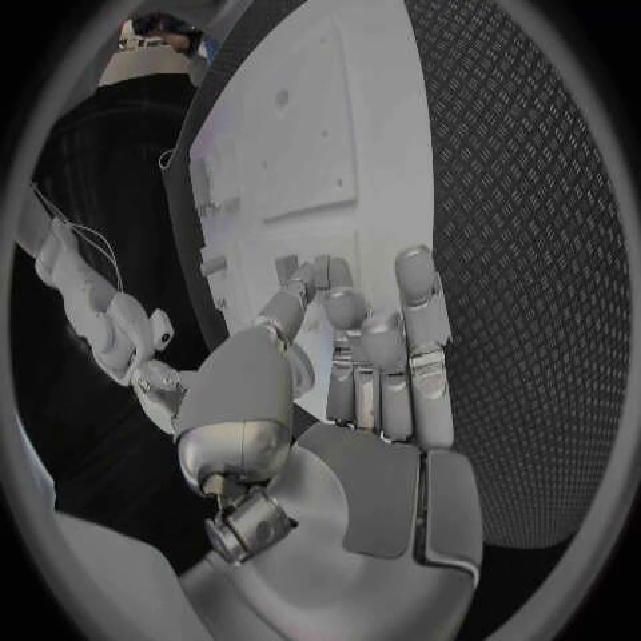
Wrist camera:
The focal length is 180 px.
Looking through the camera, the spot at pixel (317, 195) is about 12.3 cm away.
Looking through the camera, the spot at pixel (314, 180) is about 11.9 cm away.
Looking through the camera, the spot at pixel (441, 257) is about 9.9 cm away.
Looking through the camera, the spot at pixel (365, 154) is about 9.9 cm away.
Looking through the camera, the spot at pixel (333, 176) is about 11.0 cm away.
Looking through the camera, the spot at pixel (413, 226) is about 10.0 cm away.
